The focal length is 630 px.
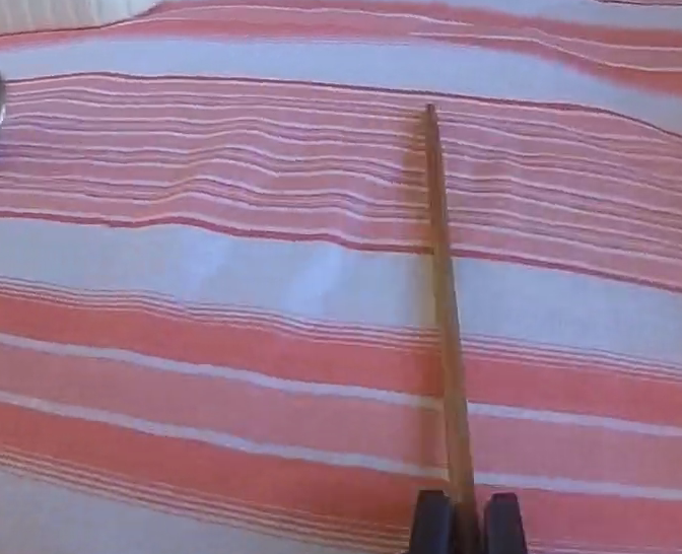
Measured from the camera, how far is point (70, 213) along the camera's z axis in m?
0.189

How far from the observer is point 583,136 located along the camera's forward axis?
20.2 cm

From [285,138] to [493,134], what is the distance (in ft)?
0.227

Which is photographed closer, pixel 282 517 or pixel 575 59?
pixel 282 517

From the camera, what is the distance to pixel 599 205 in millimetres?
179

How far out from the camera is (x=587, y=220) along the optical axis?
175 mm

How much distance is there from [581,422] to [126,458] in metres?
0.106

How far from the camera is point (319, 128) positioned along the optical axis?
0.684 ft

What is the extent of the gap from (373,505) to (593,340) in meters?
0.070

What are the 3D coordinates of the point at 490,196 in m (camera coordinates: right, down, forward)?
(0.044, -0.025, 0.183)

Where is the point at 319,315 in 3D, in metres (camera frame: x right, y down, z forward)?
(-0.006, 0.009, 0.157)

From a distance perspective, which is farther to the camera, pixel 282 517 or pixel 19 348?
pixel 19 348

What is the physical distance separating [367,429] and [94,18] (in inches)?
9.74

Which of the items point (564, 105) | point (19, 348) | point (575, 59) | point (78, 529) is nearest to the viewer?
point (78, 529)

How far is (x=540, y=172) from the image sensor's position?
0.189 meters

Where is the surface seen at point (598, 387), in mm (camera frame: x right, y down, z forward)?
(61, 26, 139)

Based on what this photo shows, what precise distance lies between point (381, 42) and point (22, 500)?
209 millimetres

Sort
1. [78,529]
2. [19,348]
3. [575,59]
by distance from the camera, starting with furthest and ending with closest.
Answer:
[575,59] → [19,348] → [78,529]

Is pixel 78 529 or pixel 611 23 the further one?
pixel 611 23

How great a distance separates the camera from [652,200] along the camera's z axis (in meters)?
0.180

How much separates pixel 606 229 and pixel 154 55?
0.640 feet

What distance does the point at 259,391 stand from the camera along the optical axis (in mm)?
144

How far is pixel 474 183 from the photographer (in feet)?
0.613
